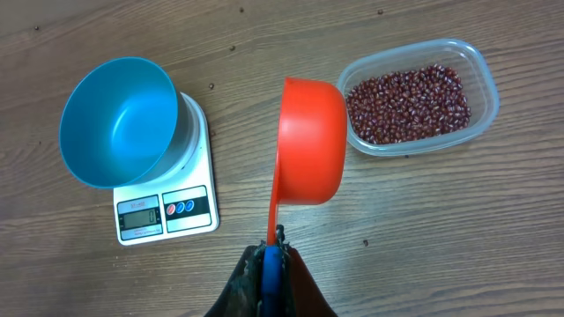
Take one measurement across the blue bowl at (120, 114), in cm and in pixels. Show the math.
Real size ≈ 16.7 cm
Edges: (83, 182), (154, 63)
Size in pixels = sqrt((154 - 83)^2 + (182 - 63)^2) = 139 px
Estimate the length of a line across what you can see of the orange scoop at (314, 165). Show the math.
Real size ≈ 2.7 cm
Edges: (276, 161), (342, 168)
Size in pixels = sqrt((342 - 276)^2 + (168 - 161)^2) = 66 px
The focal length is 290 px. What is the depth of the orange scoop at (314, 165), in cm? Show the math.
Depth = focal length * real size / size in pixels = 290 * 2.7 / 66 = 11.9 cm
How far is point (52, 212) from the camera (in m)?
0.458
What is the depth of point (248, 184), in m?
0.400
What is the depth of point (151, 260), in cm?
40.5
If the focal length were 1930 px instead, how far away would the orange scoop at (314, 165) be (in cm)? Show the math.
Depth = focal length * real size / size in pixels = 1930 * 2.7 / 66 = 79.0 cm
